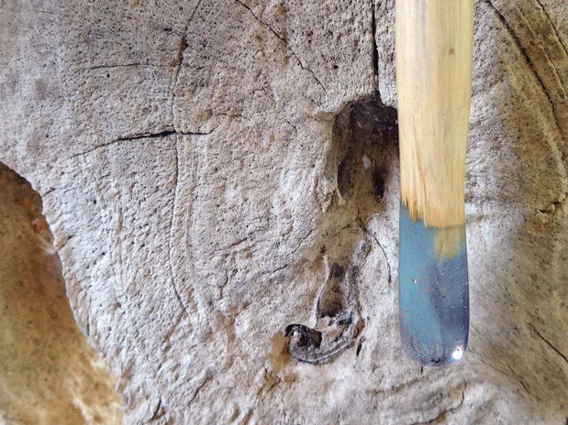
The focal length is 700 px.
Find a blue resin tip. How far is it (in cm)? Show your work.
Pixel: (432, 291)
Opposite edges: (405, 207), (438, 365)
Size in the image = √((438 − 405)² + (365 − 207)²) = 161 px
Real size ≈ 2.1 cm
Depth = focal length × real size / size in the image = 700 × 2.1 / 161 = 9.1 cm
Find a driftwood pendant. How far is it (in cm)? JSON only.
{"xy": [432, 136], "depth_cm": 8.5}
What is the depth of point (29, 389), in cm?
11.5
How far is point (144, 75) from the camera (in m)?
0.105
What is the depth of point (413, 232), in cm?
8.9
